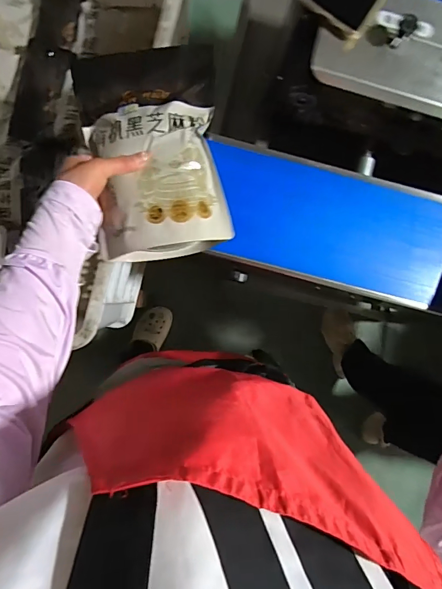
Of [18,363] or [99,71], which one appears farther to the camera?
[99,71]

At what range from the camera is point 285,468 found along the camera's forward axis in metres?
0.234

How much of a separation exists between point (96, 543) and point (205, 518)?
0.049 metres

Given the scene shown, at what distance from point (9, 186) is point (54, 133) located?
123mm

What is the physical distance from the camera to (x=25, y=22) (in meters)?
0.736

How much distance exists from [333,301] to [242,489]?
3.913ft

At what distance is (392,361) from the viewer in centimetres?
140.5

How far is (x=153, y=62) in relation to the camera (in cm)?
49.8

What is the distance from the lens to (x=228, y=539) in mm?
190

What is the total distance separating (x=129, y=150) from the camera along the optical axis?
466mm

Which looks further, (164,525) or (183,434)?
(183,434)

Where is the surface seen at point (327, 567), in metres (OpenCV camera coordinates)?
(0.052, 0.134, 0.200)

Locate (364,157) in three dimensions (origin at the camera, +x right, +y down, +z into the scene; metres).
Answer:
(0.198, -0.188, 0.562)

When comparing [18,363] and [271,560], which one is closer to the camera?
[271,560]

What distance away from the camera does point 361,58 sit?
428 millimetres

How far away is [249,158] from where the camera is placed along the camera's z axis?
64.0 cm

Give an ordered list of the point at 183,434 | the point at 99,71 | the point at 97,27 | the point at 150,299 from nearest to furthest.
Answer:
the point at 183,434 < the point at 99,71 < the point at 97,27 < the point at 150,299

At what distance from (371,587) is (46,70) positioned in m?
0.835

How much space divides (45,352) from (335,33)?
414 mm

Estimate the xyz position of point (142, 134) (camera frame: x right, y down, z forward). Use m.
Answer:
(-0.088, -0.180, 0.461)

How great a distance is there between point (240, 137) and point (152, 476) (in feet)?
1.973

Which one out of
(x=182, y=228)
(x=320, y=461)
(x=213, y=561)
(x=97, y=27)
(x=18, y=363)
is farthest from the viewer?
(x=97, y=27)

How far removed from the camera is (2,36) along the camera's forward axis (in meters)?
0.751
